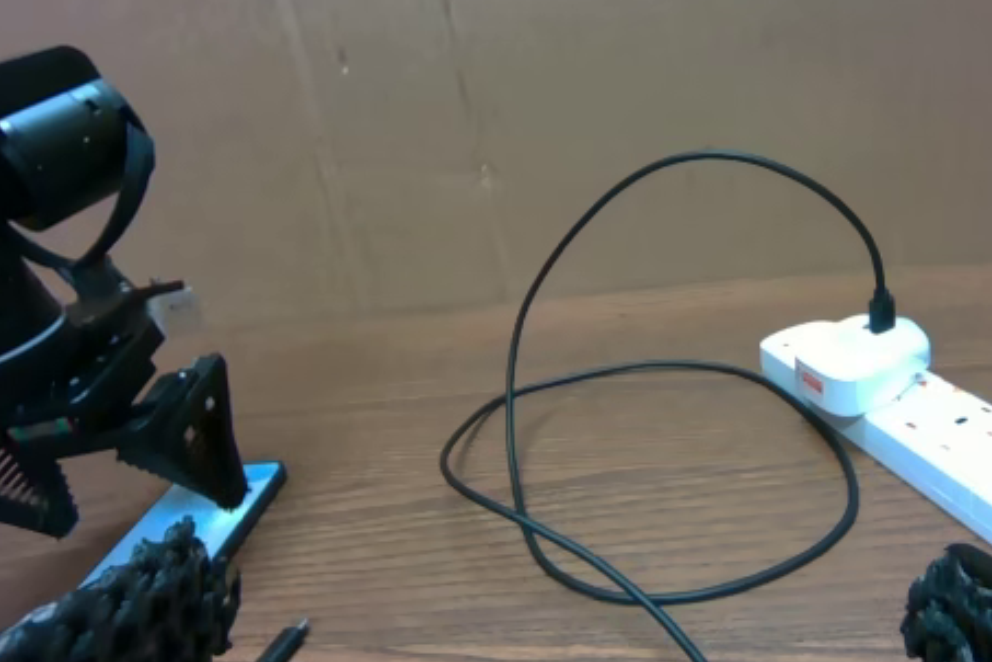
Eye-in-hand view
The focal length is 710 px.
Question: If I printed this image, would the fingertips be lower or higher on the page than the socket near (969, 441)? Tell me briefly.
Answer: In the image, the fingertips appear lower than the socket near (969, 441).

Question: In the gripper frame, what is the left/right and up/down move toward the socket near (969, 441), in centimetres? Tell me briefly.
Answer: You'd move 18.4 centimetres to the right and 12.6 centimetres down.

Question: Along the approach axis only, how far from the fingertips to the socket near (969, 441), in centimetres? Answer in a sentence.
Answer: Along the tool axis, the socket near (969, 441) sits beyond the tool tip by 21.7 centimetres.

